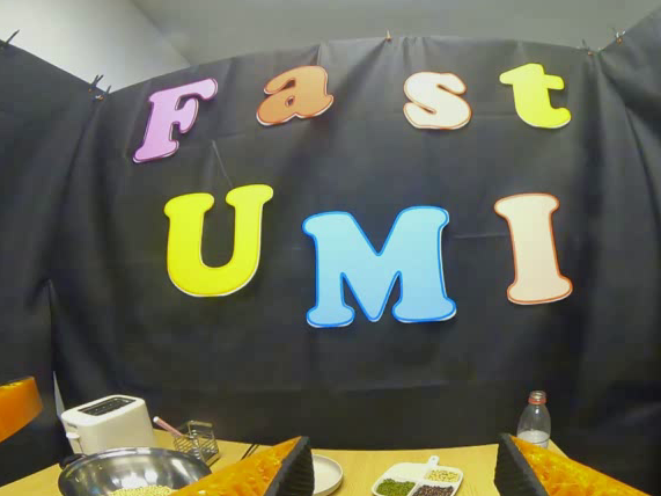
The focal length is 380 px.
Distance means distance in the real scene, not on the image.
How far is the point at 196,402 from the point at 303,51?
1298 millimetres

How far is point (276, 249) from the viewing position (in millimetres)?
951

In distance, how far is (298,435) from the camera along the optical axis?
2.776 ft

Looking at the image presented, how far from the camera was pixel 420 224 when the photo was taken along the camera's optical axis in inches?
34.63

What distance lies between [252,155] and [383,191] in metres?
0.406

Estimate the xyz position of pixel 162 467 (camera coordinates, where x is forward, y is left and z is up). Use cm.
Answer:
(50.6, 32.8, -41.8)

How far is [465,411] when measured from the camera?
2.510ft

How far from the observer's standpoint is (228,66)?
1191 mm

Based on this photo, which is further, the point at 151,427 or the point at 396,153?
the point at 396,153

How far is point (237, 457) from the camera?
742 mm

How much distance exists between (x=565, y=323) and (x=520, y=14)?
2102 mm

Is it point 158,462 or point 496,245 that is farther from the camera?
point 496,245

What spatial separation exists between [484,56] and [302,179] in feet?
2.465

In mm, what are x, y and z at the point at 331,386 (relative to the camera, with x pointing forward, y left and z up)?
(851, 7, -380)

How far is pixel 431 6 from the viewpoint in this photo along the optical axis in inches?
67.81

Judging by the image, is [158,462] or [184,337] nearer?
[158,462]

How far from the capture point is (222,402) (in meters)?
0.900

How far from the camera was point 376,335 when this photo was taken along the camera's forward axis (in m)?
0.853

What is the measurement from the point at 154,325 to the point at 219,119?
0.732 metres

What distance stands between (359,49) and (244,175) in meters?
0.626

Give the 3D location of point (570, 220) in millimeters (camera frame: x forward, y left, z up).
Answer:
(796, -596, 94)

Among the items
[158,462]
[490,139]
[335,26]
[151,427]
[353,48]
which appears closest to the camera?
[158,462]

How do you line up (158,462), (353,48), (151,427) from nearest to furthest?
(158,462)
(151,427)
(353,48)
